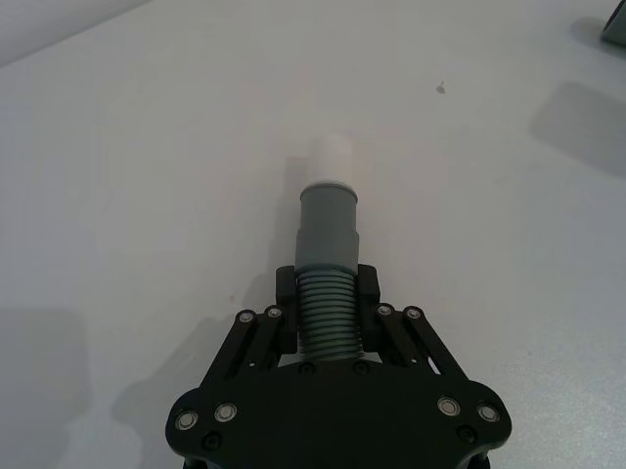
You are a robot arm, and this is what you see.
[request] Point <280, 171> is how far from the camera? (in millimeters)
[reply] 224mm
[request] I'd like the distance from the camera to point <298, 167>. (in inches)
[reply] 8.9in
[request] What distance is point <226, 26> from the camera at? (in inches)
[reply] 11.1in
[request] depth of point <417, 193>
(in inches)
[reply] 8.0in
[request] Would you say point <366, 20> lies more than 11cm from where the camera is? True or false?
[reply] true
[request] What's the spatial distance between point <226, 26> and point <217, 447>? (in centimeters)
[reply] 28.2cm
